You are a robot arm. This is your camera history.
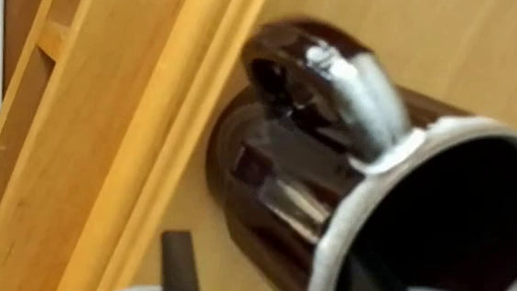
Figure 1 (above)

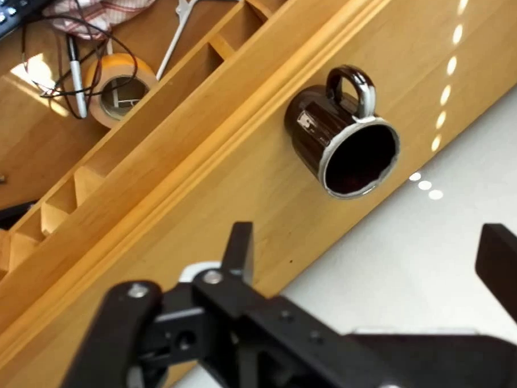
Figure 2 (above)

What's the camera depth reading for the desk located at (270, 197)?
44.0cm.
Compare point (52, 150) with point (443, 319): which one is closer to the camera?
Point (443, 319).
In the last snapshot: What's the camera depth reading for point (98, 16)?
64.0cm.
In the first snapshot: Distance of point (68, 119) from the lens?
25.7cm.
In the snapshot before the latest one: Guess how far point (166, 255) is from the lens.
14.8cm.
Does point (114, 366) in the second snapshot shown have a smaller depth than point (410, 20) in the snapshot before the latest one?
Yes.
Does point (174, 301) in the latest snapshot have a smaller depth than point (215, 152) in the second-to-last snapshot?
Yes.
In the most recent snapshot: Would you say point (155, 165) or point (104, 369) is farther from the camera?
Point (155, 165).
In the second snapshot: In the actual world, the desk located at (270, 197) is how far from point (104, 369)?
36.0cm.
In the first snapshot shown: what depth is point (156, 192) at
23.5cm.
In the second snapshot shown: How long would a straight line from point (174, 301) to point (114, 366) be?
3.0cm.
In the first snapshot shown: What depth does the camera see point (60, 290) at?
24.4cm.
